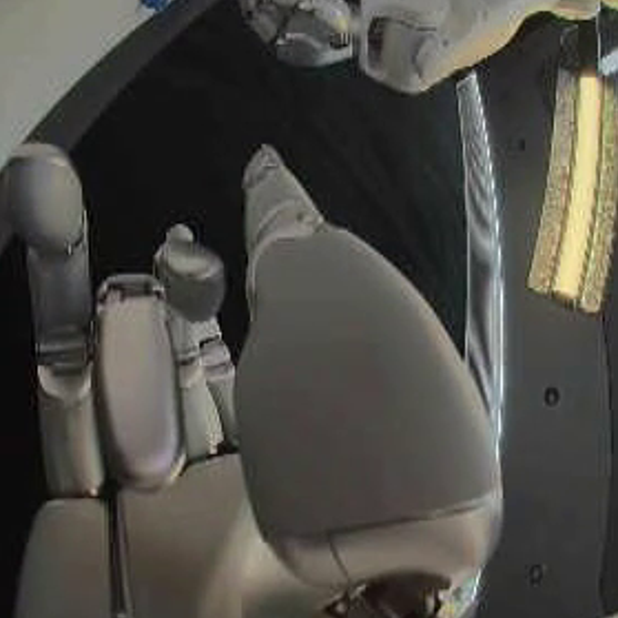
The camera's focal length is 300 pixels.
- What's the range from the camera to point [21, 96]?
A. 0.4 feet
B. 1.7 feet
C. 0.8 feet
- A
- What's the range from the camera to point [508, 96]?
A. 3.1 feet
B. 1.5 feet
C. 6.7 feet
- C
- What's the range from the camera to point [519, 204]?
A. 9.0 feet
B. 5.6 feet
C. 3.4 feet
D. 2.1 feet
- B
